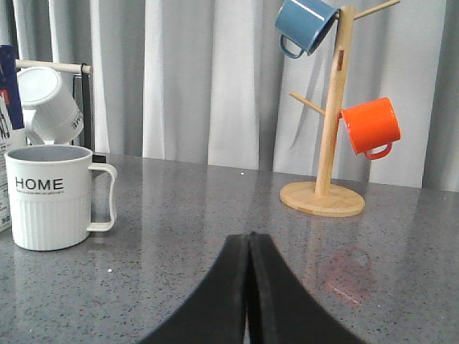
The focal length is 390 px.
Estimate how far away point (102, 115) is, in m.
0.80
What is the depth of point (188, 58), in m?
0.77
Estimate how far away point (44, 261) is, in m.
0.40
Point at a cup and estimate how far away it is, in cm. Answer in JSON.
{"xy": [48, 196], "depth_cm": 39.6}
